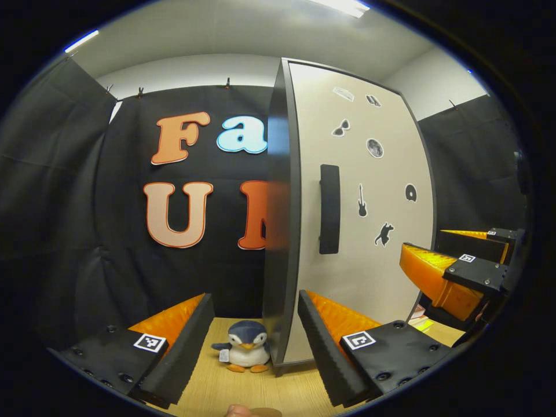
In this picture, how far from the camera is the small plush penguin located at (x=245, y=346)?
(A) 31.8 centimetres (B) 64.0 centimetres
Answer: (A)
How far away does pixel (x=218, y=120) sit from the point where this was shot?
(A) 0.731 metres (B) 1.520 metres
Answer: (A)
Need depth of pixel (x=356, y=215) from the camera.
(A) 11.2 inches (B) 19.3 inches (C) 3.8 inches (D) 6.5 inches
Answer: (A)
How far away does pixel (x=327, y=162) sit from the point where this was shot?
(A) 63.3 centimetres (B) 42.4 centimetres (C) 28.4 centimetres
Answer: (C)
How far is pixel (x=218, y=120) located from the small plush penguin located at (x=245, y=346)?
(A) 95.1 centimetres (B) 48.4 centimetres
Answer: (A)
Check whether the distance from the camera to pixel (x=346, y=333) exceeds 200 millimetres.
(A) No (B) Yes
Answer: (A)
